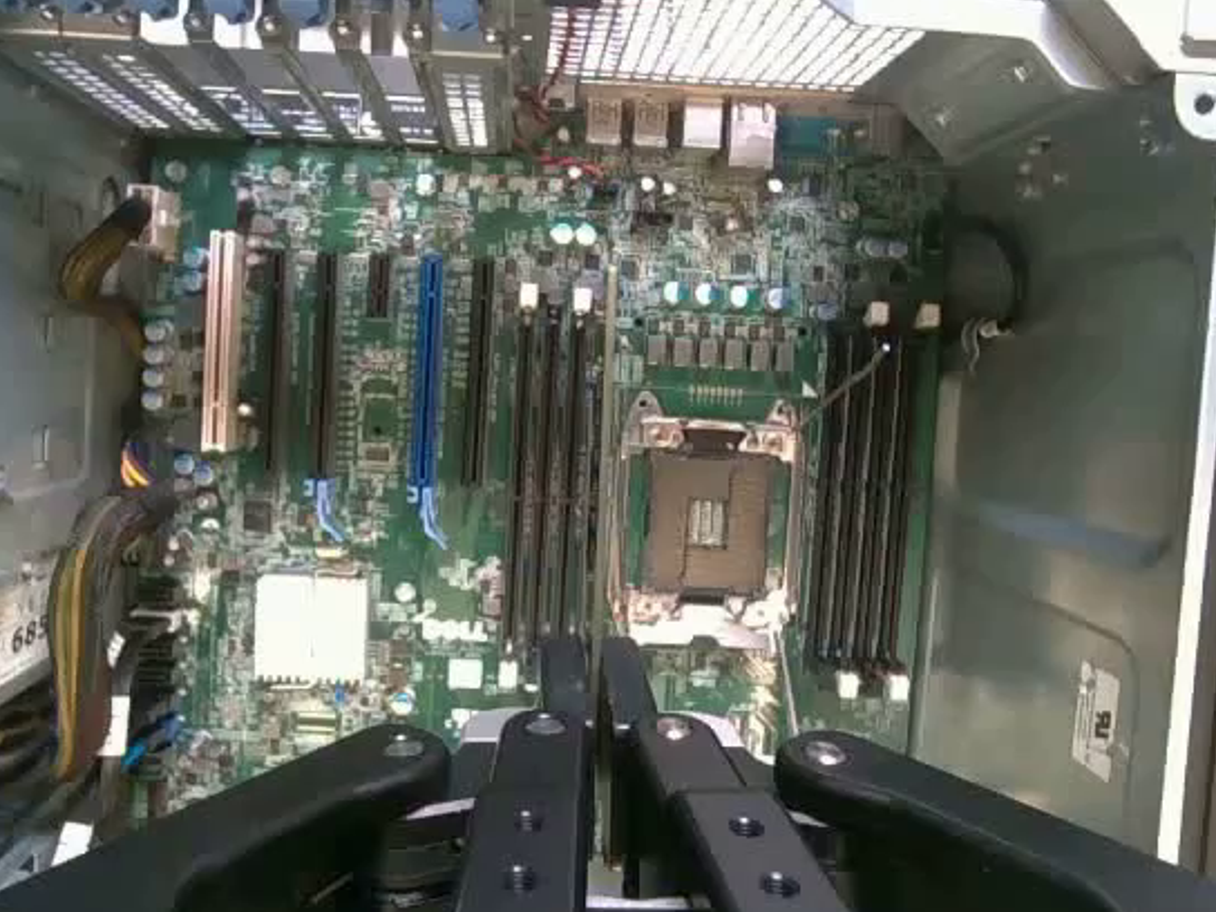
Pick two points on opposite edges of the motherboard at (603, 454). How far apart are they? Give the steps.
Real size ~ 30.3 cm
Opposite edges: (170, 475), (929, 440)
Size in the image = sqrt((929 - 170)**2 + (475 - 440)**2) = 760 px
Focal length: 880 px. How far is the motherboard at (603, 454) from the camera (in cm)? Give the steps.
Distance = focal length * real size / size in the image = 880 * 30.3 / 760 = 35.1 cm
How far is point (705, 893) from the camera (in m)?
0.078
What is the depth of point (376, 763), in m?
0.099
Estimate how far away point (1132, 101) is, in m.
0.240
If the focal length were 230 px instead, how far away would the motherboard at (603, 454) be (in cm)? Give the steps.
Distance = focal length * real size / size in the image = 230 * 30.3 / 760 = 9.2 cm
